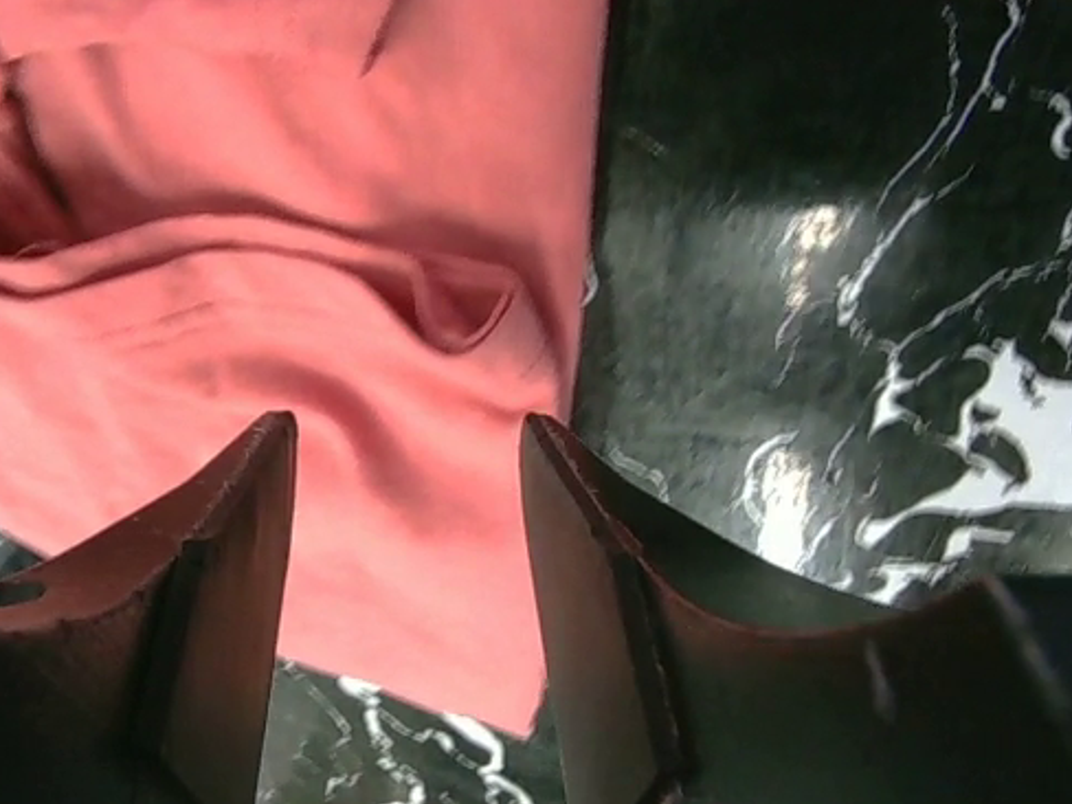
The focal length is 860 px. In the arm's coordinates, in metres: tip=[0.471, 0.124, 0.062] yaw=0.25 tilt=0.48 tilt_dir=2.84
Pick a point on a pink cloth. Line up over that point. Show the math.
Pink cloth: at (159, 113)
Spot straight below the gripper: (460, 346)
Offset right in the picture ≈ -0.076 m
Offset up in the picture ≈ 0.031 m
Picture right, in the arm's axes = (cos(yaw), sin(yaw)) = (cos(0.25), sin(0.25)) = (0.969, 0.247)
Picture up, in the arm's axes = (-sin(yaw), cos(yaw)) = (-0.247, 0.969)
Move = offset right × picture right + offset up × picture up = -0.076 × (0.969, 0.247) + 0.031 × (-0.247, 0.969) = (-0.081, 0.011) m
Goal = tip + move = (0.471, 0.124) + (-0.081, 0.011) = (0.390, 0.135) m
Distance to move = √((-0.081)² + 0.011²) = 0.082 m
Lined up before the move (within 0.02 m)? 0.082 ≥ 0.02, so no
